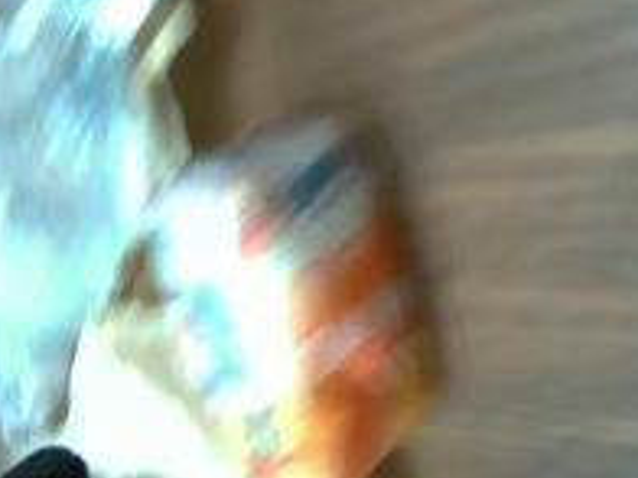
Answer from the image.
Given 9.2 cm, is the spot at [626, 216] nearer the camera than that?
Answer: No
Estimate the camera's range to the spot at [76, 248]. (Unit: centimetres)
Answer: 28.0 cm
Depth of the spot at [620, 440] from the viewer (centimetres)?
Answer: 23.8 cm
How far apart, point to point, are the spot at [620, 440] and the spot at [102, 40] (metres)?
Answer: 0.150 m
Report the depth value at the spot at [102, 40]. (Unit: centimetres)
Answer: 25.1 cm
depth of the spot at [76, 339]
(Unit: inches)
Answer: 11.3 in
